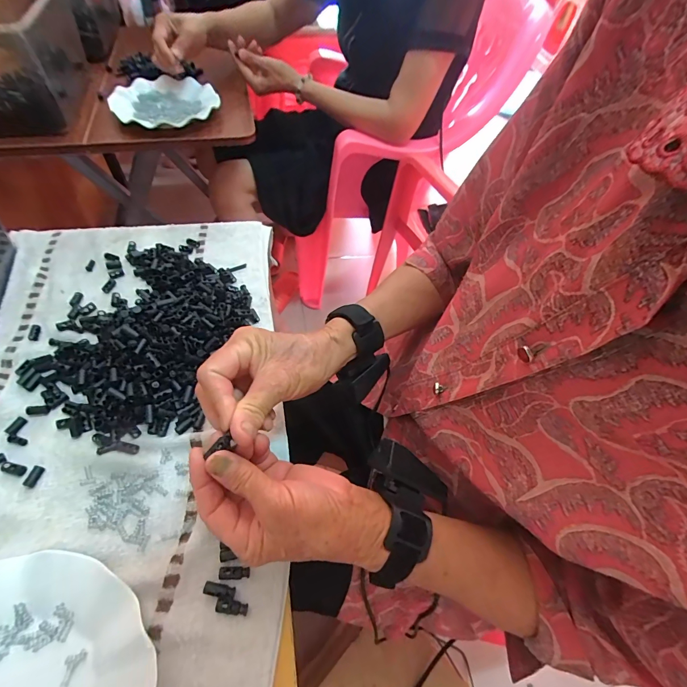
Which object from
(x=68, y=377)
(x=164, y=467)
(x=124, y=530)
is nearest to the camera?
(x=124, y=530)

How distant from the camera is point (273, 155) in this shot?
31.36 inches

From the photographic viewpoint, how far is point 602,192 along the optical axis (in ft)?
0.653

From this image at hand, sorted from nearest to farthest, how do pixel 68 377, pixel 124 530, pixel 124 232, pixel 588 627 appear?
1. pixel 588 627
2. pixel 124 530
3. pixel 68 377
4. pixel 124 232

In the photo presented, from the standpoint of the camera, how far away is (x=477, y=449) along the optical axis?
10.91 inches

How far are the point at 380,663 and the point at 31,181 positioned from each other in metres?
1.326

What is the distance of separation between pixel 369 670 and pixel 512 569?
0.338m

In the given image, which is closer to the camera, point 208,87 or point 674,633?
point 674,633

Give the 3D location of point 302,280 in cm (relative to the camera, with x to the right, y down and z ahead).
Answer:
(-12.7, -19.0, 107.6)

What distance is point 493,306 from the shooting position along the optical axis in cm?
26.9

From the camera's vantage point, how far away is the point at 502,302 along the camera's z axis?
0.850ft

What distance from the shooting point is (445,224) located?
1.226 feet

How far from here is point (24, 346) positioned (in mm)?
377

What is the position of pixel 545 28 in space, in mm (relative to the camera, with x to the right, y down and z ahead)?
(378, -593, 713)

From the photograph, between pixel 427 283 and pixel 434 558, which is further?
pixel 427 283

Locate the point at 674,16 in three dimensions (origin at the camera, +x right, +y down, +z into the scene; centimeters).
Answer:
(15.4, -15.2, 18.0)

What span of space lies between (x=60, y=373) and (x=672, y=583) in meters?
0.492

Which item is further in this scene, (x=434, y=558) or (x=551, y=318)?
(x=434, y=558)

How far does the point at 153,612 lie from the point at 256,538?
0.112 meters

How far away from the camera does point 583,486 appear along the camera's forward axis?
0.215 meters

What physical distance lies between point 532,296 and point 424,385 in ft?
0.392

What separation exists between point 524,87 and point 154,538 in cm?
94.5

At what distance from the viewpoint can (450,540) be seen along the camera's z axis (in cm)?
26.9
